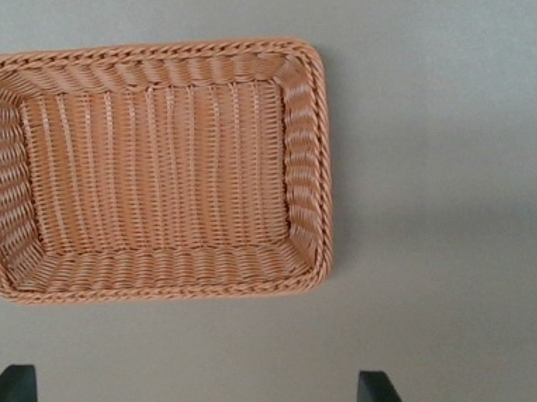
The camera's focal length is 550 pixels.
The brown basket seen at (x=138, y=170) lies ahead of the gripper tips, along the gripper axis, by 42.2 centimetres.
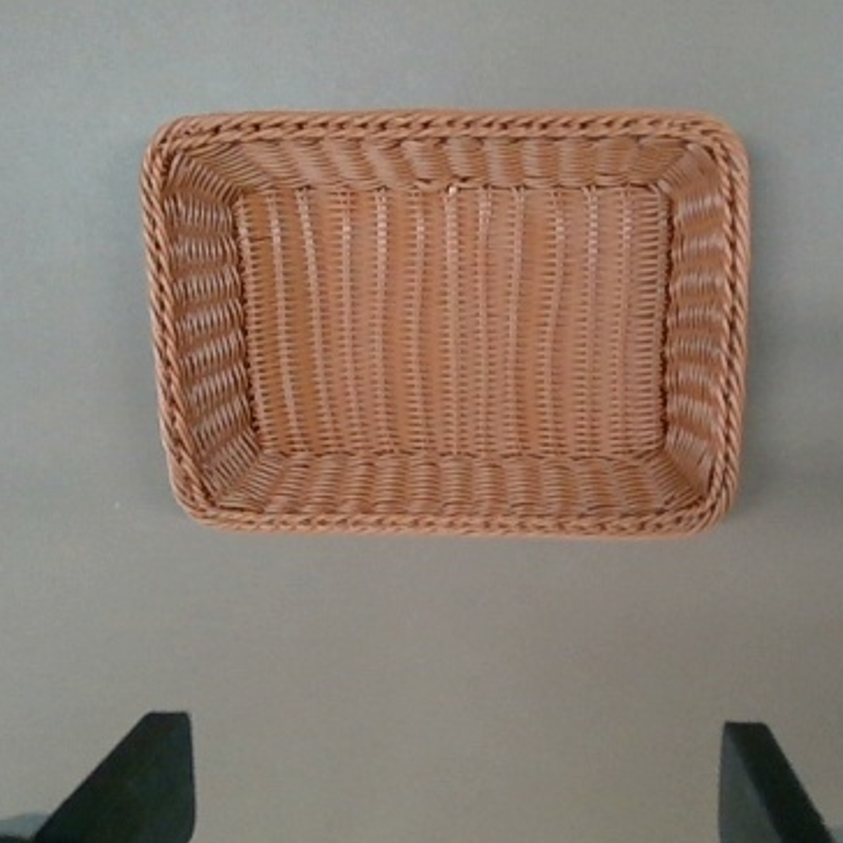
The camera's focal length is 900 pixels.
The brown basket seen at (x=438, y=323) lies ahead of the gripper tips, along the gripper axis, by 42.6 centimetres.
